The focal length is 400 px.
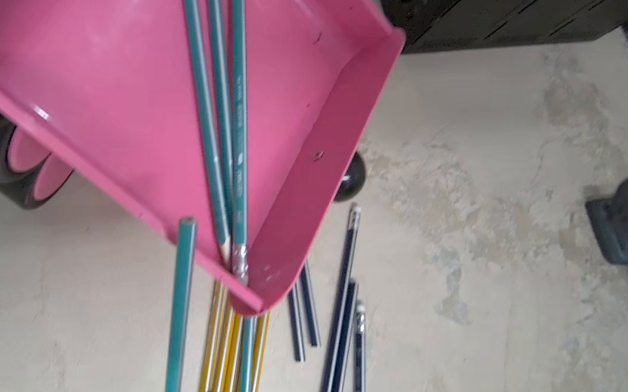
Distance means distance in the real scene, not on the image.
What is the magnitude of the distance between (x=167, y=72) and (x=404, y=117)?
0.842ft

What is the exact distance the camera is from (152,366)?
24.9cm

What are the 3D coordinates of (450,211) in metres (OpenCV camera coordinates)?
(0.109, 0.012, 0.384)

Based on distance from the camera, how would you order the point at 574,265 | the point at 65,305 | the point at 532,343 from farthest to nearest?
the point at 574,265, the point at 532,343, the point at 65,305

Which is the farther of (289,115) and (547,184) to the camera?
(547,184)

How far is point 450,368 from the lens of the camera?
1.132 ft

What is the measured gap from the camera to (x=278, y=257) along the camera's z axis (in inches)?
7.47

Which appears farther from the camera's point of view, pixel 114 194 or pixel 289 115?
pixel 289 115

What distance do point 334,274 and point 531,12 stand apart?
280 mm

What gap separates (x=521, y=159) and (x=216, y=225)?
340mm

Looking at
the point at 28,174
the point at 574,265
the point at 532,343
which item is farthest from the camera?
the point at 574,265

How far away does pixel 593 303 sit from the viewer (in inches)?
16.54

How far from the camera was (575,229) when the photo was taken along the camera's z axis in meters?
0.436

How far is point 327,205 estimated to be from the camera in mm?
193

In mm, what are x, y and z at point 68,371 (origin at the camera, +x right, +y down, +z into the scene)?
(-155, 106, 226)

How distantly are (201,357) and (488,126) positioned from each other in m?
0.328

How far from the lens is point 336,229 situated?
13.13 inches

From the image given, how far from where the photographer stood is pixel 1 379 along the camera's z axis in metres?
0.208

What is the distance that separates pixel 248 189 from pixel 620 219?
14.45 inches

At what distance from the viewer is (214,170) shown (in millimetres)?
186

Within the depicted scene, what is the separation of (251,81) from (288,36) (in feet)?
0.123

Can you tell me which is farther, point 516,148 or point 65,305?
point 516,148

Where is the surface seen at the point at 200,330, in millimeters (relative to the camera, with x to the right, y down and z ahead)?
(-80, 87, 268)
